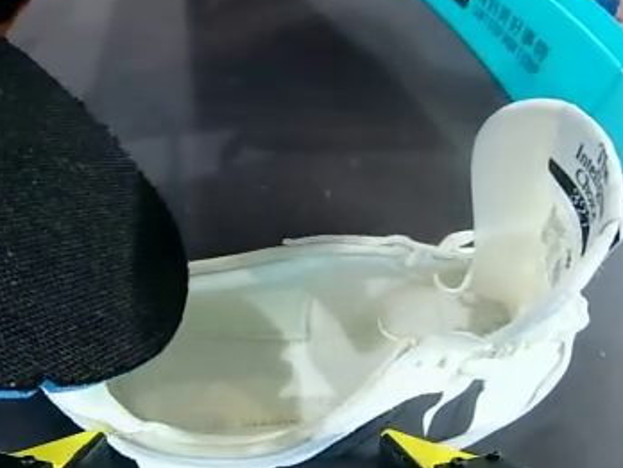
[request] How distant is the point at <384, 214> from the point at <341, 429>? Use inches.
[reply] Straight line: 7.3 in.
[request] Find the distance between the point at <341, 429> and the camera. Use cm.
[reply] 10.4 cm.
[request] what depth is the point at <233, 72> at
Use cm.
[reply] That's 33.4 cm.
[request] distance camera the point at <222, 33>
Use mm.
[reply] 374 mm or so.
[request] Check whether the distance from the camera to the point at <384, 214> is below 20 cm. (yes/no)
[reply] No
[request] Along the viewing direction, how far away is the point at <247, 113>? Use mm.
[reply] Close to 305 mm.
